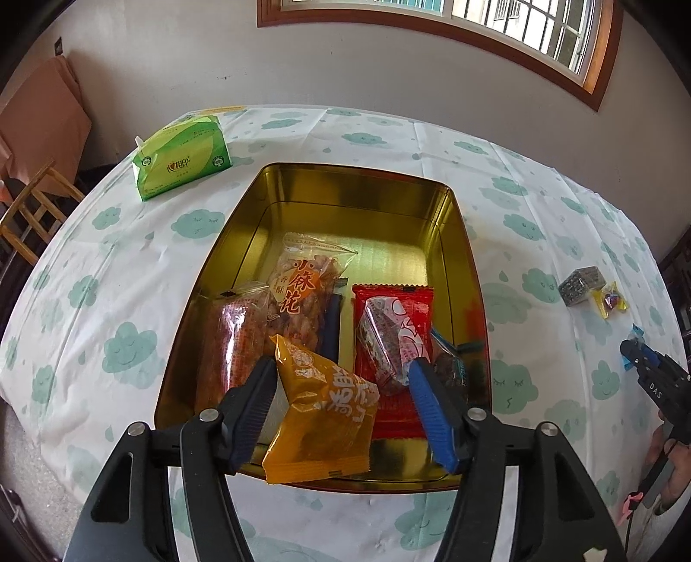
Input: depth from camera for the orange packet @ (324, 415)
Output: 4.3 in
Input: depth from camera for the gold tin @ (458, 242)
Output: 7.6 in
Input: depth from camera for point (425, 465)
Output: 5.5 in
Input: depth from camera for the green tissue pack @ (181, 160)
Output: 10.0 in
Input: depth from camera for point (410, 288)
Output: 7.8 in
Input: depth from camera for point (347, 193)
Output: 9.5 in
